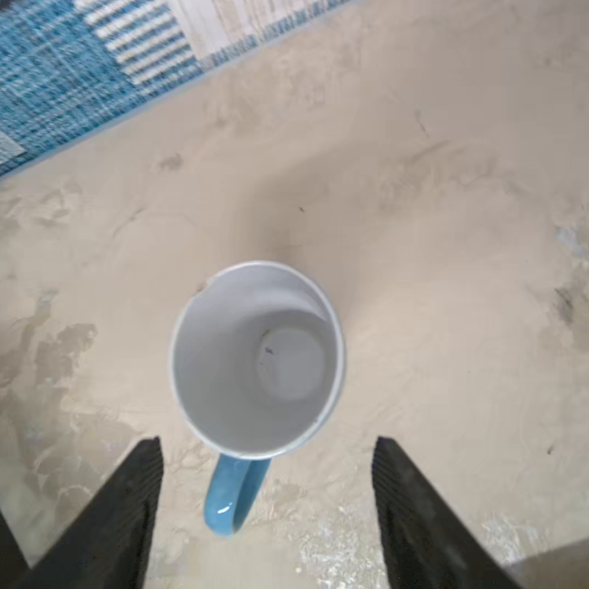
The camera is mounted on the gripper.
> If you spun the picture half a turn, which of the blue mug near (273, 364) or the handle near (236, 480) would sit lower in the frame?
The blue mug.
> Reading the picture downward from its upper edge, which comes last, the handle near (236, 480) or the blue mug near (273, 364)?
The handle.
> Would the blue mug near (273, 364) need a longer hook than the handle near (236, 480) to pull it in to the camera?
Yes.
